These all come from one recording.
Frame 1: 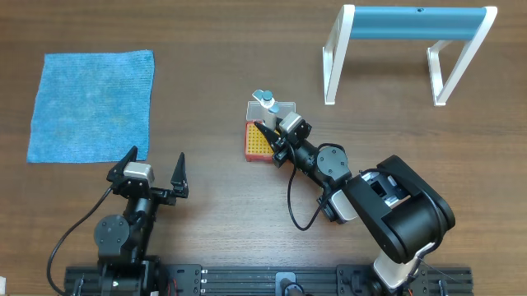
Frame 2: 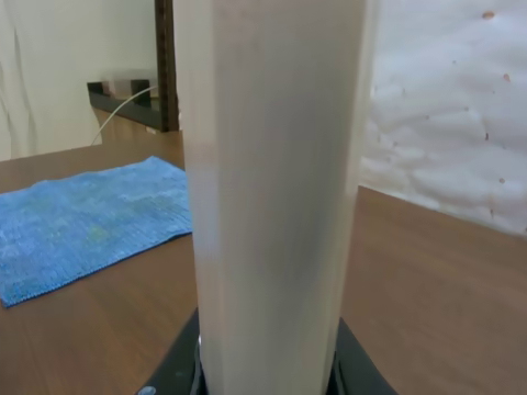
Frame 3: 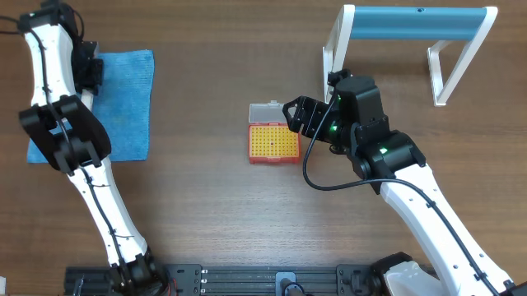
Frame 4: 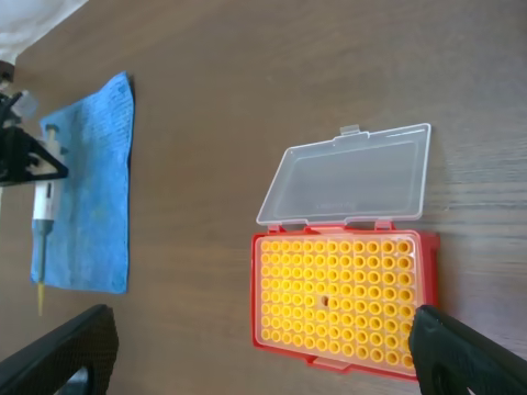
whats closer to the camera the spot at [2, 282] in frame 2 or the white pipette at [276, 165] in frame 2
The white pipette at [276, 165] in frame 2.
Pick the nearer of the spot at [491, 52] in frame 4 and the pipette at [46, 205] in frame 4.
The spot at [491, 52] in frame 4.
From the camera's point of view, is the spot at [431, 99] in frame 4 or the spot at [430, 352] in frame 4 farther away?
The spot at [431, 99] in frame 4.
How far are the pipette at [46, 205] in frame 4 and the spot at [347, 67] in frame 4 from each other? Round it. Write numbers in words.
Forty-nine centimetres.
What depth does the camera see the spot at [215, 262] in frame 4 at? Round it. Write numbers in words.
Thirty-eight centimetres.
